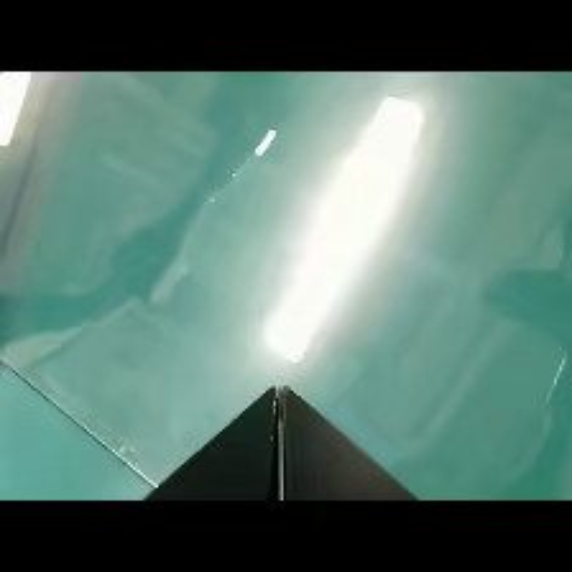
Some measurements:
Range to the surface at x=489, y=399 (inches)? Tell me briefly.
Along the camera's viewing axis, the surface at x=489, y=399 is 16 inches out.
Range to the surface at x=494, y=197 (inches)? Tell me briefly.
Along the camera's viewing axis, the surface at x=494, y=197 is 15 inches out.
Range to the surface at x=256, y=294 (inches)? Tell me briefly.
Along the camera's viewing axis, the surface at x=256, y=294 is 19 inches out.
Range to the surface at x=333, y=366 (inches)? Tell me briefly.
Along the camera's viewing axis, the surface at x=333, y=366 is 18 inches out.
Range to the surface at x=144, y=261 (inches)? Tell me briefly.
Along the camera's viewing axis, the surface at x=144, y=261 is 21 inches out.
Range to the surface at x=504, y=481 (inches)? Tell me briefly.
Along the camera's viewing axis, the surface at x=504, y=481 is 16 inches out.
